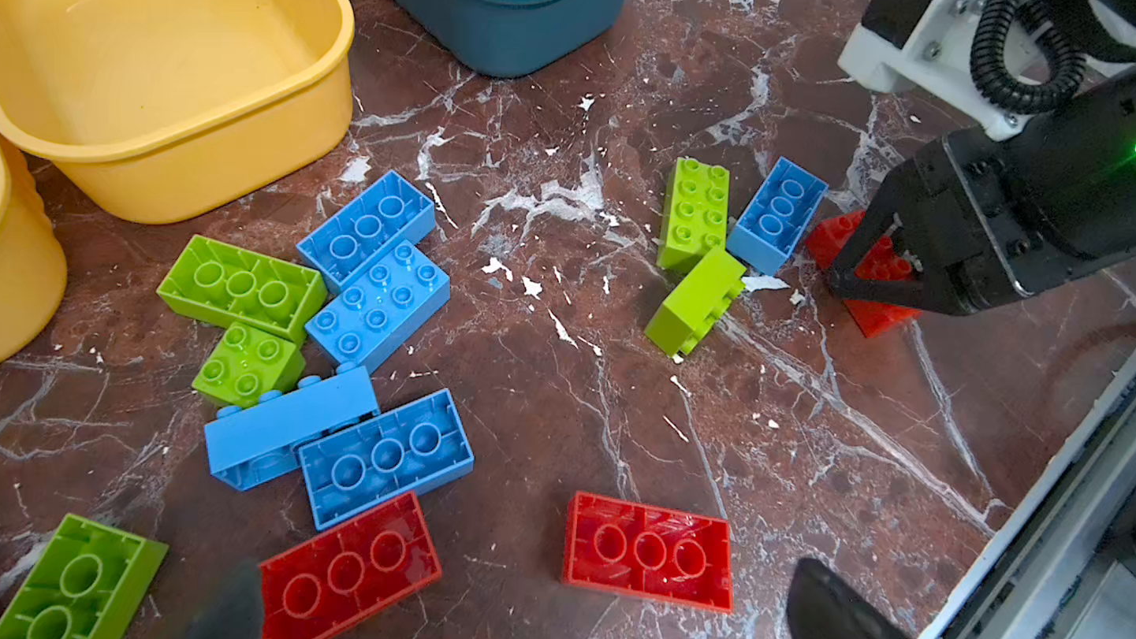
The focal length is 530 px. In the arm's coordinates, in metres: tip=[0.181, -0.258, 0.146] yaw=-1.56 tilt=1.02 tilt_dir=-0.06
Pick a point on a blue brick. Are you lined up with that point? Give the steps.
Blue brick: pixel (392, 213)
Where the gripper would land if it went straight down: (478, 624)
Offset right in the image ~ -0.053 m
Offset up in the image ~ 0.177 m
Image right, in the arm's axes = (cos(yaw), sin(yaw)) = (cos(-1.56), sin(-1.56)) = (0.011, -1.000)
Image up, in the arm's axes = (-sin(yaw), cos(yaw)) = (1.000, 0.011)
Move = offset right * image right + offset up * image up = -0.053 * (0.011, -1.000) + 0.177 * (1.000, 0.011) = (0.176, 0.055) m
New position = tip + move = (0.181, -0.258) + (0.176, 0.055) = (0.357, -0.203) m
Length of the move = sqrt(0.176**2 + 0.055**2) = 0.184 m
Lined up (within 0.02 m)? 0.184 >= 0.02, so no
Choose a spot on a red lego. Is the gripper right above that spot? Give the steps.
Red lego: pixel (644, 551)
Where the gripper would land if it went straight down: (478, 624)
Offset right in the image ~ 0.065 m
Offset up in the image ~ 0.022 m
Image right, in the arm's axes = (cos(yaw), sin(yaw)) = (cos(-1.56), sin(-1.56)) = (0.011, -1.000)
Image up, in the arm's axes = (-sin(yaw), cos(yaw)) = (1.000, 0.011)
Move = offset right * image right + offset up * image up = 0.065 * (0.011, -1.000) + 0.022 * (1.000, 0.011) = (0.023, -0.065) m
New position = tip + move = (0.181, -0.258) + (0.023, -0.065) = (0.204, -0.323) m
Length of the move = sqrt(0.023**2 + (-0.065)**2) = 0.069 m
Lined up (within 0.02 m)? 0.069 >= 0.02, so no
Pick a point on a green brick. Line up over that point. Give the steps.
Green brick: pixel (61, 630)
Where the gripper would land if it went straight down: (478, 624)
Offset right in the image ~ -0.147 m
Offset up in the image ~ -0.001 m
Image right, in the arm's axes = (cos(yaw), sin(yaw)) = (cos(-1.56), sin(-1.56)) = (0.011, -1.000)
Image up, in the arm's axes = (-sin(yaw), cos(yaw)) = (1.000, 0.011)
Move = offset right * image right + offset up * image up = -0.147 * (0.011, -1.000) + (-0.001) * (1.000, 0.011) = (-0.003, 0.147) m
New position = tip + move = (0.181, -0.258) + (-0.003, 0.147) = (0.178, -0.111) m
Length of the move = sqrt((-0.003)**2 + 0.147**2) = 0.147 m
Lined up before moving (within 0.02 m)? 0.147 >= 0.02, so no
